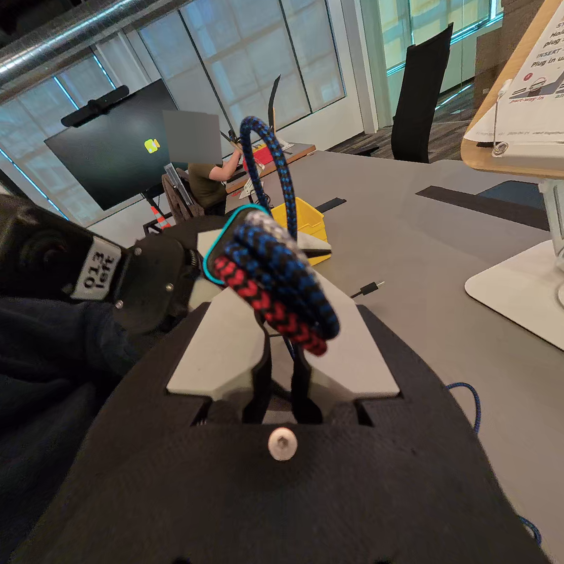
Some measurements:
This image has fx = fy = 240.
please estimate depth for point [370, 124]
approx. 4604 millimeters
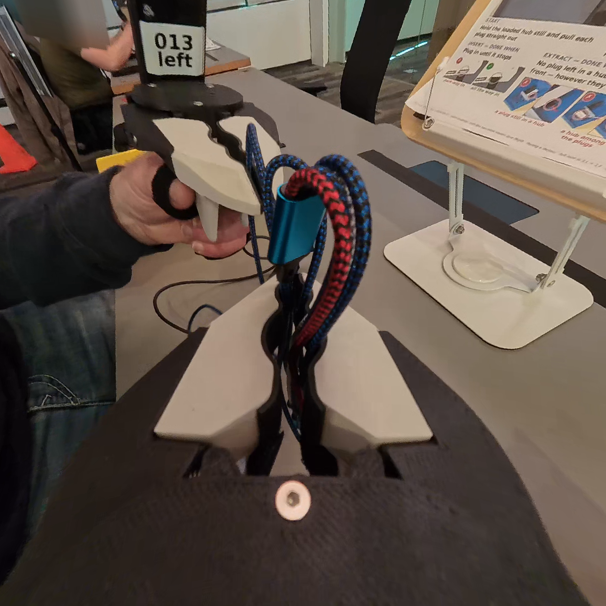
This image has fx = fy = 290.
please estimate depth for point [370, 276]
approx. 429 millimeters
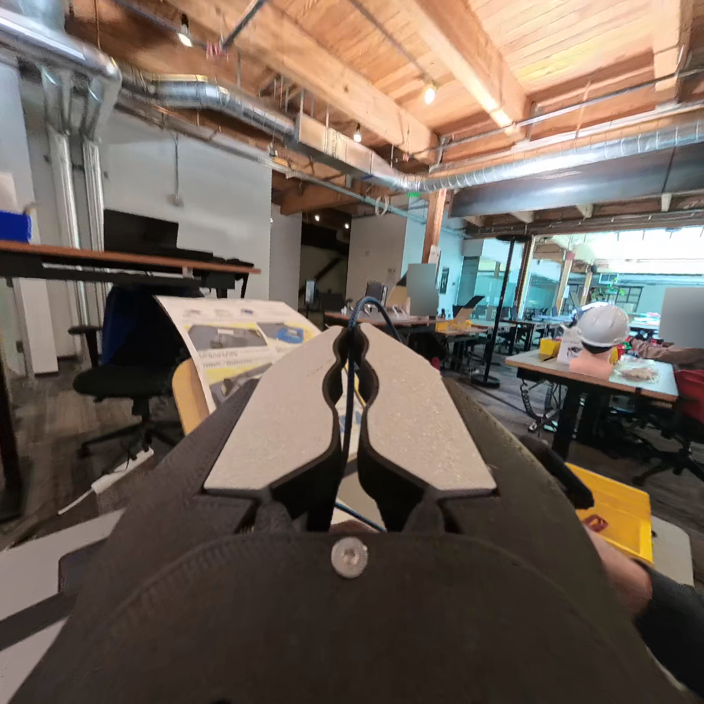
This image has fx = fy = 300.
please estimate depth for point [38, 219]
approx. 3063 millimeters
